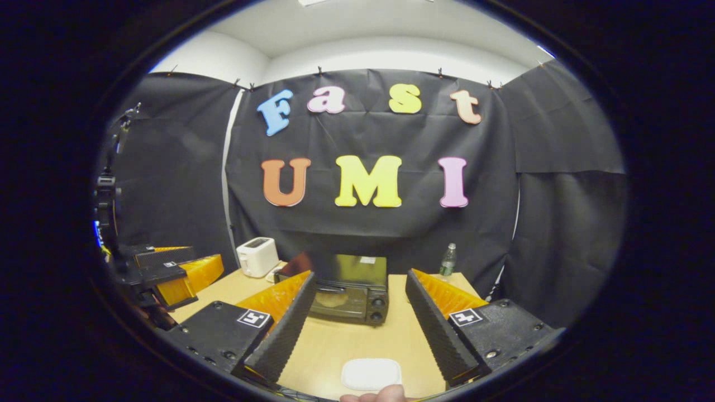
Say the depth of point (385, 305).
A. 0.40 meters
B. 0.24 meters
A
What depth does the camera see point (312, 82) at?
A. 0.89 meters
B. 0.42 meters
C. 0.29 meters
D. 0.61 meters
A
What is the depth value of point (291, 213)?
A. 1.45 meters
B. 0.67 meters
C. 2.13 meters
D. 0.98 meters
D
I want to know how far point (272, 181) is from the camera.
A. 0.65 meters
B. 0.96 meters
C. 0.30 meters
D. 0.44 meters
B
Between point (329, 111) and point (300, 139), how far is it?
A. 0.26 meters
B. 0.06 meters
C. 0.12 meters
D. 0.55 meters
A
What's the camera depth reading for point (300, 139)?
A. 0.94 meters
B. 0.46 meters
A
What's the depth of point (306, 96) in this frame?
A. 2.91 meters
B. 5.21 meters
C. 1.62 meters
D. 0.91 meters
D
